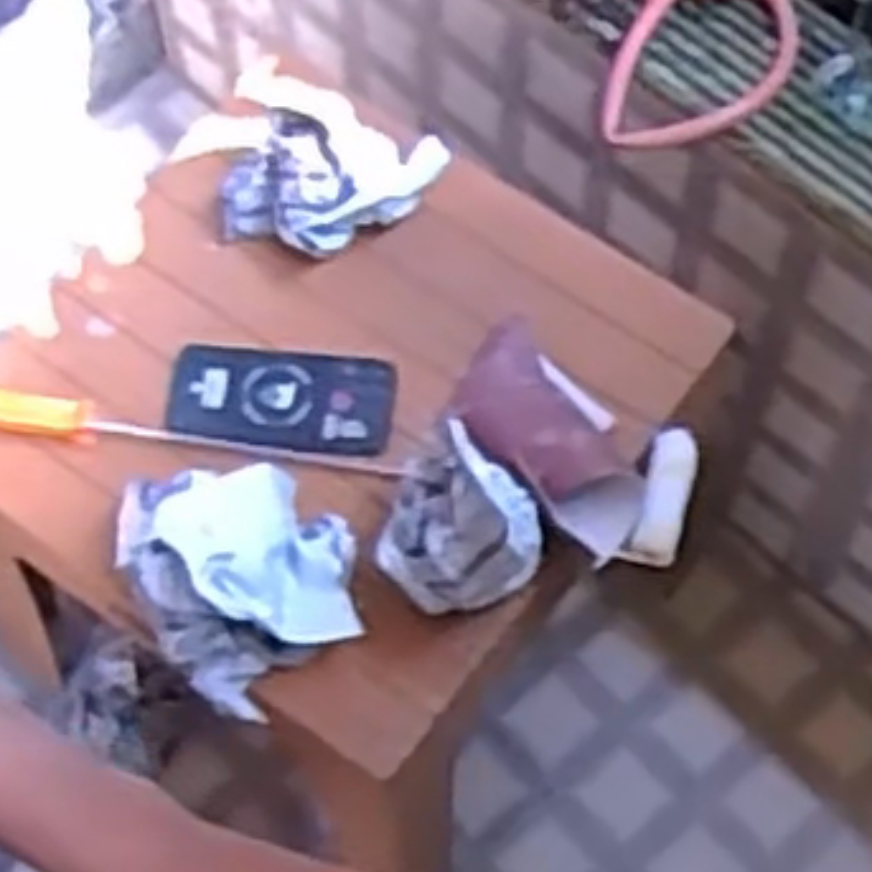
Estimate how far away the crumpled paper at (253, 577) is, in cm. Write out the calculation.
Edges: (256, 463), (256, 723)
Real size ≈ 17.8 cm
Apparent size = 723 - 463 = 260 px
Focal length ≈ 1670 px
Depth = focal length · real size / apparent size = 1670 · 17.8 / 260 = 114.3 cm
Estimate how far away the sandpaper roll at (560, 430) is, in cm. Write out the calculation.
Edges: (456, 385), (685, 525)
Real size ≈ 19.6 cm
Apparent size = √((685 - 456)² + (525 - 385)²) = 268 px
Depth = focal length · real size / apparent size = 1670 · 19.6 / 268 = 122.1 cm
